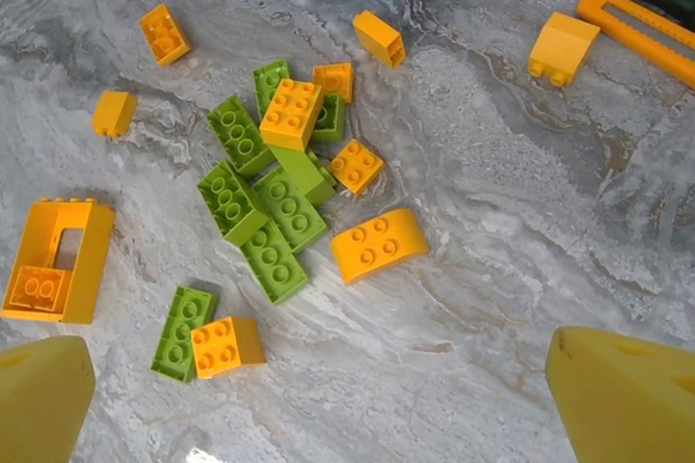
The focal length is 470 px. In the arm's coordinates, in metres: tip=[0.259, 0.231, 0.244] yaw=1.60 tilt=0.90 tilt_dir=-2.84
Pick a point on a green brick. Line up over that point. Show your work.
Green brick: at (191, 310)
Spot straight below the gripper: (437, 368)
Gap right in the image: about -0.175 m
Gap up in the image: about 0.045 m
Image right, in the arm's axes = (cos(yaw), sin(yaw)) = (cos(1.60), sin(1.60)) = (-0.029, 1.000)
Image up, in the arm's axes = (-sin(yaw), cos(yaw)) = (-1.000, -0.029)
Move = gap right * image right + gap up * image up = -0.175 * (-0.029, 1.000) + 0.045 * (-1.000, -0.029) = (-0.040, -0.176) m
New position = tip + move = (0.259, 0.231) + (-0.040, -0.176) = (0.219, 0.055) m
Length of the move = sqrt((-0.040)^2 + (-0.176)^2) = 0.180 m
Lined up already (within 0.02 m)? 0.180 >= 0.02, so no
